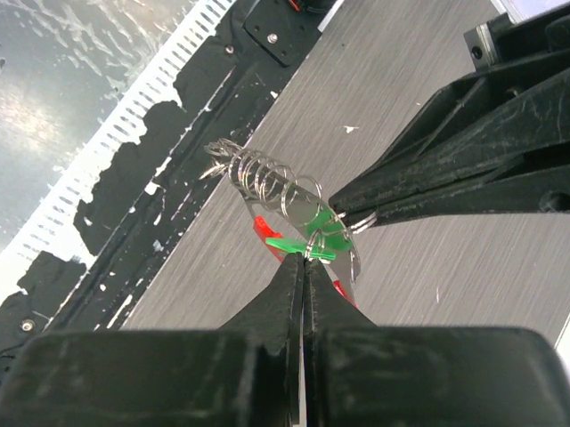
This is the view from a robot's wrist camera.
What's the depth to point [466, 93]? Round it. 16 cm
Which is closest to the camera between point [524, 264] and point [225, 249]? point [225, 249]
What's the camera depth reading for point [376, 86]? Round it. 51 cm
Report the depth difference of point [156, 241] with respect to point [518, 117]. Round it. 31 cm
What's the distance from my viewpoint to point [522, 64]? Round it. 13 cm
